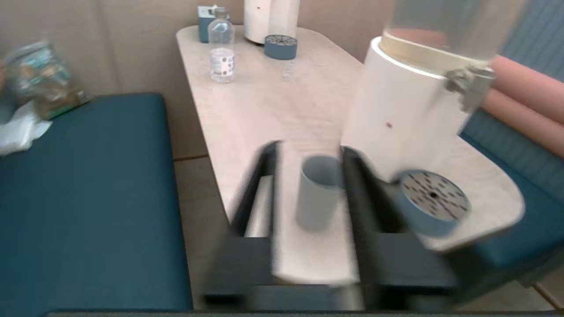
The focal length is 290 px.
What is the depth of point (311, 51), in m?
1.138
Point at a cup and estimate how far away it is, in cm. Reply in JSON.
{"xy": [324, 189], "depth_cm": 39.4}
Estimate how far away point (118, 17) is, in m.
1.167
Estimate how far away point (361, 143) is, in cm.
55.9
